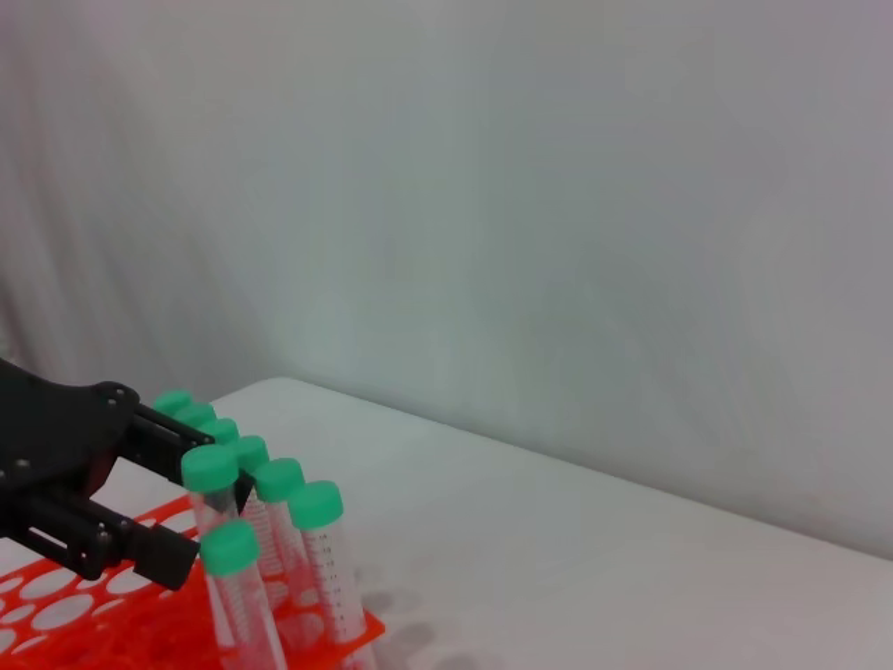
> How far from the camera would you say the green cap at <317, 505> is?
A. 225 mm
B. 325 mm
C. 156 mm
B
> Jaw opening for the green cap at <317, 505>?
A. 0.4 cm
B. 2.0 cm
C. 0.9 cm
B
